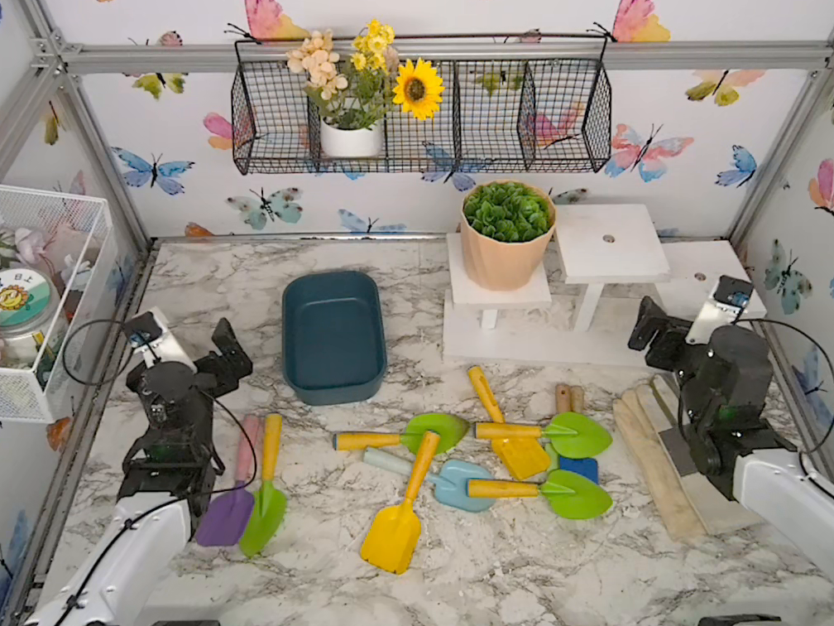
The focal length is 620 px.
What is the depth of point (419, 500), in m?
0.90
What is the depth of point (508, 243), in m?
0.85
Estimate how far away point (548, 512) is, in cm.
88.9
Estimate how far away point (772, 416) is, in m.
0.99
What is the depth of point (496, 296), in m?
0.94
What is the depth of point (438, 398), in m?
1.01
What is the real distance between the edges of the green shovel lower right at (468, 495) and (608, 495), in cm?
20.7
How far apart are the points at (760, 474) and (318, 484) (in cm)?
58.2
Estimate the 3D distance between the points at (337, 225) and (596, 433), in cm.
63.4
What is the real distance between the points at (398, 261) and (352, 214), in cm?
13.7
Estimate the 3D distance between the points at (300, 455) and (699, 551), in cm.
58.3
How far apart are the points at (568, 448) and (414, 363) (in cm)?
28.4
